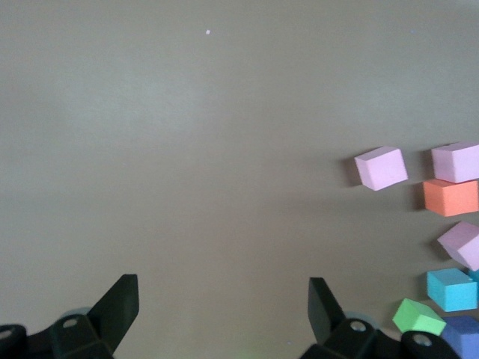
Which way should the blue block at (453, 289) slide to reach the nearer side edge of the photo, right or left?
Right
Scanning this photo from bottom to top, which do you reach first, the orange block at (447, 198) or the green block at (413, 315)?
The green block
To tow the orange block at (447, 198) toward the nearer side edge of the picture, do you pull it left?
No
